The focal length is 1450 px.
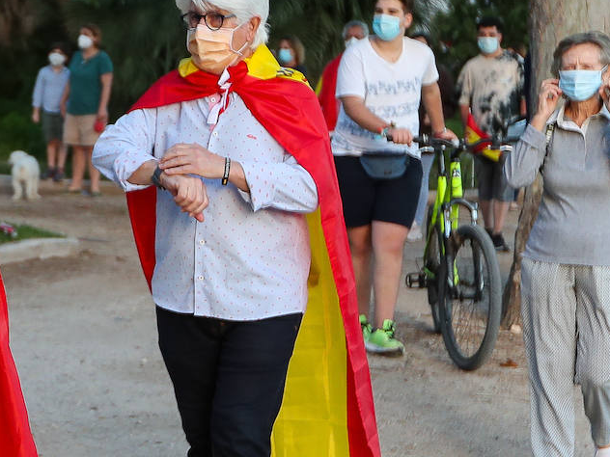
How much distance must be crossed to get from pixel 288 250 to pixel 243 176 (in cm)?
35

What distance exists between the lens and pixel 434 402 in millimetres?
7648

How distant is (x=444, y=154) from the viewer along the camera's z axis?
9.17 m

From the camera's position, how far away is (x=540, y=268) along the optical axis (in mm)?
6050

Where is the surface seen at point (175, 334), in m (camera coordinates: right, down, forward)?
(-0.41, 0.33, 4.53)

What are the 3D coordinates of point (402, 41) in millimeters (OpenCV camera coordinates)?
(577, -1109, 8743)

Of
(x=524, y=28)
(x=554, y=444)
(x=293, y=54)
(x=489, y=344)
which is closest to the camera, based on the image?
(x=554, y=444)

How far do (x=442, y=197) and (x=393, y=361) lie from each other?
3.91 feet

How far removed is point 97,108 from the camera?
1755 cm

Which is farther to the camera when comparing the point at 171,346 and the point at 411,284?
the point at 411,284

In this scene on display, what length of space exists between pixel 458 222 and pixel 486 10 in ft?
79.3

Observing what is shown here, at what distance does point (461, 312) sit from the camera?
8718mm

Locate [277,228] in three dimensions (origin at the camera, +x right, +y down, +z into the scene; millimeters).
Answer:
(-85, 2, 4499)

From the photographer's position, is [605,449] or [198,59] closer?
[198,59]

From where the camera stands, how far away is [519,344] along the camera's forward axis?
9181 millimetres

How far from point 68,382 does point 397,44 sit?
9.16 feet

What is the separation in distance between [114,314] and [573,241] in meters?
4.59

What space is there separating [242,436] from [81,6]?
17.3 meters

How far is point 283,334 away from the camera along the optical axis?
176 inches

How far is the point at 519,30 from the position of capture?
34.1 m

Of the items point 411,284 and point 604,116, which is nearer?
point 604,116

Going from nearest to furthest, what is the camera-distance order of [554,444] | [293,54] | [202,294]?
[202,294], [554,444], [293,54]

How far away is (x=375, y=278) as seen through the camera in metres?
8.38
